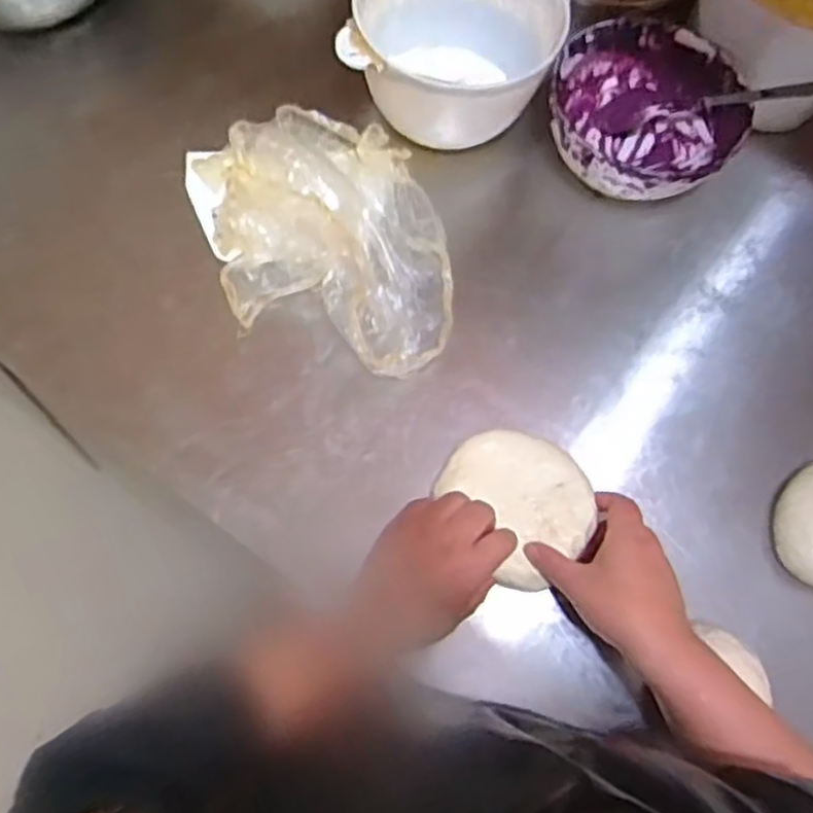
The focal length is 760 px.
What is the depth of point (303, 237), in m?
0.64
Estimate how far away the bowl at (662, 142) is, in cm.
72.4
